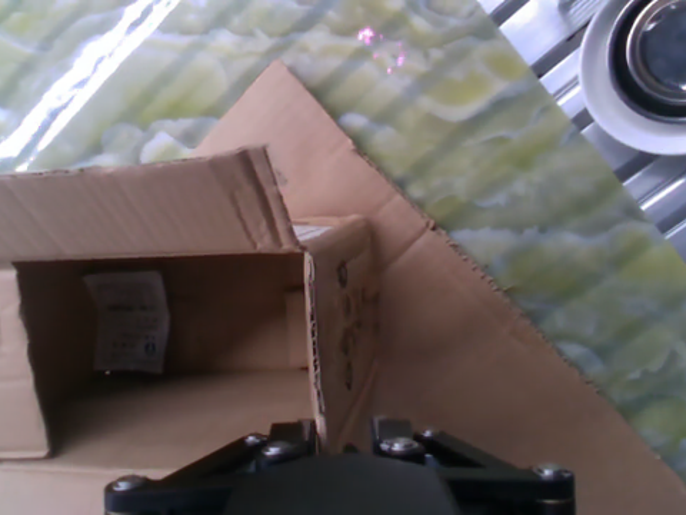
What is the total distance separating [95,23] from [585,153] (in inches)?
13.39

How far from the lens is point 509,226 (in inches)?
15.75

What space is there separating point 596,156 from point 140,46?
1.013 ft

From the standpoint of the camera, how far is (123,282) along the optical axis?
42.5cm

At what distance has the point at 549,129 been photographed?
1.264 ft

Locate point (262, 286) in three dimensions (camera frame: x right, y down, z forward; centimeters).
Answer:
(-5.4, 2.0, 43.1)

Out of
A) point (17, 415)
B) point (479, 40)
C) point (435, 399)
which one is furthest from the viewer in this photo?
point (435, 399)

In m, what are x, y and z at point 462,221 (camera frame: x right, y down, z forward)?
(0.076, -0.023, 0.407)

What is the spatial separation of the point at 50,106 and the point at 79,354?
0.639 feet

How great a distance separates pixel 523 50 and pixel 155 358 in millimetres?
306

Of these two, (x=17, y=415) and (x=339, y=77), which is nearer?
(x=17, y=415)

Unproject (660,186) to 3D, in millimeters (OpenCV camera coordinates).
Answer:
(186, -41, 376)

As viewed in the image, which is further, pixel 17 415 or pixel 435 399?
pixel 435 399

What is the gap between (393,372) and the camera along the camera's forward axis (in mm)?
427

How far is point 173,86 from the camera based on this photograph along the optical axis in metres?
0.445

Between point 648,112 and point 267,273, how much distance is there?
24.8cm

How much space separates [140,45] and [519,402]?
13.71 inches

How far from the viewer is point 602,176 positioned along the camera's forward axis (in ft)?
1.253

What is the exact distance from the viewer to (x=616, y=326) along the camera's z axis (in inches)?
15.50

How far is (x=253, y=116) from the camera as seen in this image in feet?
1.385

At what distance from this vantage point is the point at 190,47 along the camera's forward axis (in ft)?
1.434

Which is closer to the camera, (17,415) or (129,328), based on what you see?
(17,415)

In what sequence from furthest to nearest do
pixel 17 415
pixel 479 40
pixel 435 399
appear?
pixel 435 399 → pixel 479 40 → pixel 17 415
